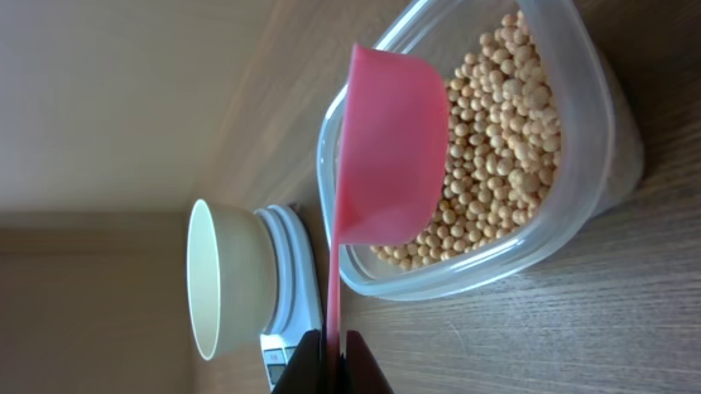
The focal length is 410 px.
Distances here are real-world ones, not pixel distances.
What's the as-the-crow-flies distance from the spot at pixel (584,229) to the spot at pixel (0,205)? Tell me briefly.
About 121.1 cm.
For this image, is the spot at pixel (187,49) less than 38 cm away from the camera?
no
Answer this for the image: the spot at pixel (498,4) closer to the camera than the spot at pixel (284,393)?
no
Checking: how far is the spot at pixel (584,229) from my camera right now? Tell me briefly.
18.8 cm, roughly.
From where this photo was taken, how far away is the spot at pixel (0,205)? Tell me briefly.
Looks like 94.2 cm.
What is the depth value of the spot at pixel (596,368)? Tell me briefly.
The spot at pixel (596,368) sits about 18.3 cm away.
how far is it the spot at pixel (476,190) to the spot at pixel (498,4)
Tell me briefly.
Around 7.8 cm, point to point.
